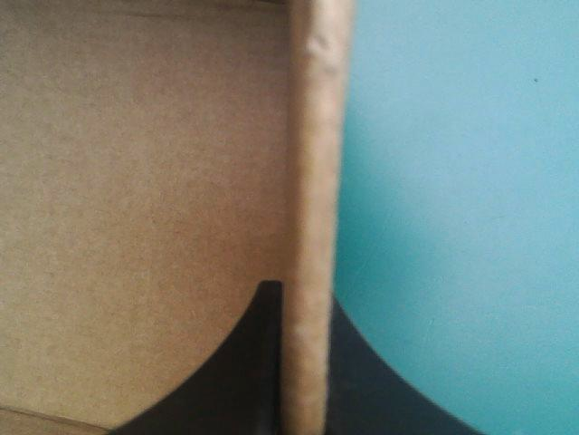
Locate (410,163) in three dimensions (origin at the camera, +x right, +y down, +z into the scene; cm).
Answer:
(6.0, -1.6, 22.2)

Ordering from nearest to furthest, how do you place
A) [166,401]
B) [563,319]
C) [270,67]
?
[166,401]
[270,67]
[563,319]

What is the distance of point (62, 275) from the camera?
0.158 meters

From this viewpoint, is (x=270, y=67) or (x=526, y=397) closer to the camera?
(x=270, y=67)

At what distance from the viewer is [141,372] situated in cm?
16.1

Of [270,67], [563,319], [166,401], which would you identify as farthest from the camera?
[563,319]

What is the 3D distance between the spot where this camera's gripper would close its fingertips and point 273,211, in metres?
0.037

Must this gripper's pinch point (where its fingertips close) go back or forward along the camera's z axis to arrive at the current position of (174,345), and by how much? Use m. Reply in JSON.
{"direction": "forward", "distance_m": 0.035}

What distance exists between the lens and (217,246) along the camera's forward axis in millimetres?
150

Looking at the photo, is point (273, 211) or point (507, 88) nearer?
point (273, 211)

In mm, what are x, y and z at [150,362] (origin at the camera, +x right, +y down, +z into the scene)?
(-49, 59, 160)

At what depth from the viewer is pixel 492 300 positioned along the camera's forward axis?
21.7cm

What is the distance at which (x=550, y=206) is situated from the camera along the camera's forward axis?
213 mm

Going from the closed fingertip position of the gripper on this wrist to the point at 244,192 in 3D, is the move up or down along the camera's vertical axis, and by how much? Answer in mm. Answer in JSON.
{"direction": "up", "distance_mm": 33}

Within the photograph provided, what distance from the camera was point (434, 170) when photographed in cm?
22.0

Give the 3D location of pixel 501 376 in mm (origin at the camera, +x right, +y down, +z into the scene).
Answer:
(103, 87, 217)

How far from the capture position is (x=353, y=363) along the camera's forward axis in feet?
0.263

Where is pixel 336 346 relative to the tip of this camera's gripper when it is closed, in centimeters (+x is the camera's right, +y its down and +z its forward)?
(0.8, -0.3, -3.6)

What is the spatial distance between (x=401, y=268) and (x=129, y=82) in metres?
0.152

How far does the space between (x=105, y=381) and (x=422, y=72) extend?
7.57 inches

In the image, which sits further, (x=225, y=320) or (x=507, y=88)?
(x=507, y=88)

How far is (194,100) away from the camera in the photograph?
0.143 metres

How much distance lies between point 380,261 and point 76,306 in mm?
138

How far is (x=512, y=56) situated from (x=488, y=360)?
0.146m

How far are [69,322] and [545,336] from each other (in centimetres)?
20.8

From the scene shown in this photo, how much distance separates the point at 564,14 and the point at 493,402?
0.614 feet

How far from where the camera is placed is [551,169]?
212 millimetres
